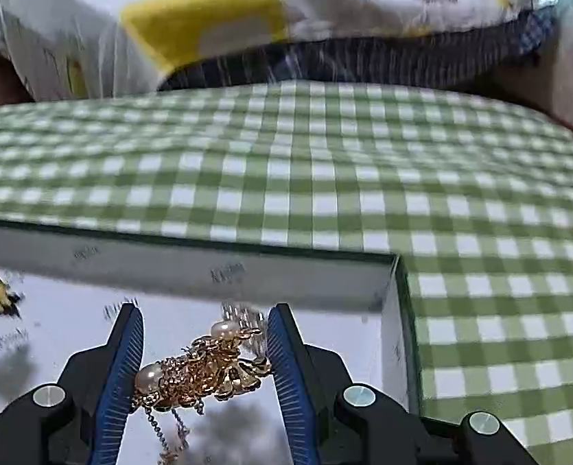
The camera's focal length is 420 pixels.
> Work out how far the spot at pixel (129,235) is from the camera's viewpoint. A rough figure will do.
191 millimeters.
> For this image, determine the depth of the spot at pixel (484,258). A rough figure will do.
232 millimeters.
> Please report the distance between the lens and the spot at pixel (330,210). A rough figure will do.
252 millimeters.
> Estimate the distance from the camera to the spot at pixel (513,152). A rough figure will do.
355 millimeters.
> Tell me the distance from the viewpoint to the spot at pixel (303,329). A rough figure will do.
192 millimeters.
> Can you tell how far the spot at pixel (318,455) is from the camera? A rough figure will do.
68 millimeters.
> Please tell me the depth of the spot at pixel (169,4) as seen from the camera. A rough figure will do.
434 millimeters.
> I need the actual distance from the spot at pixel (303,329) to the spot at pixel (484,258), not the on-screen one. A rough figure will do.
120 millimeters.
